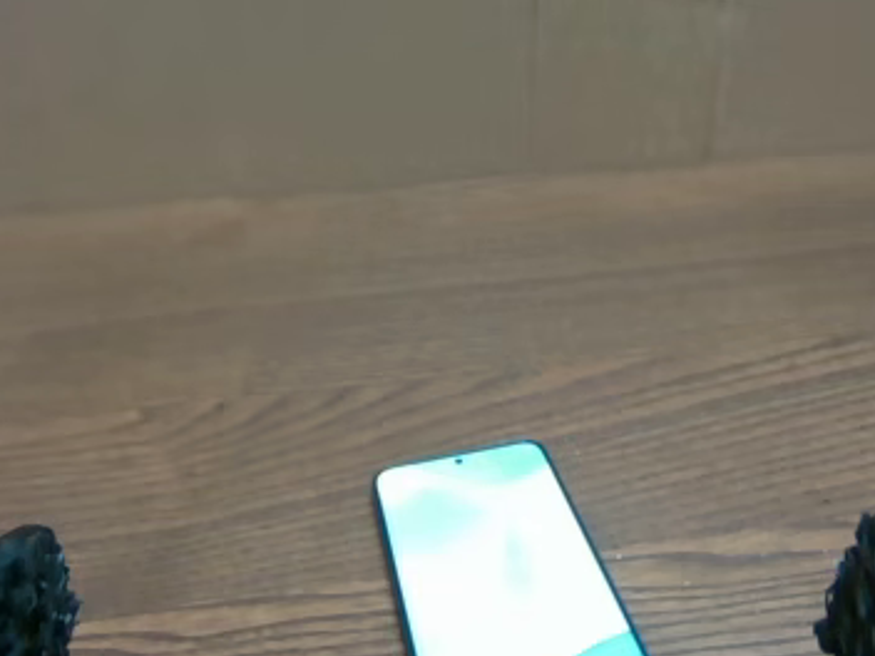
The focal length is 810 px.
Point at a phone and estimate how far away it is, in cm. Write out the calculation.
Location: (525, 649)
Edges: (403, 628), (609, 583)
Size in the image = sqrt((609 - 403)^2 + (628 - 583)^2) = 211 px
Real size ≈ 7.5 cm
Depth = focal length * real size / size in the image = 810 * 7.5 / 211 = 28.8 cm
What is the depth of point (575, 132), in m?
0.637
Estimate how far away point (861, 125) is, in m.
0.668
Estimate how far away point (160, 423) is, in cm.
38.7
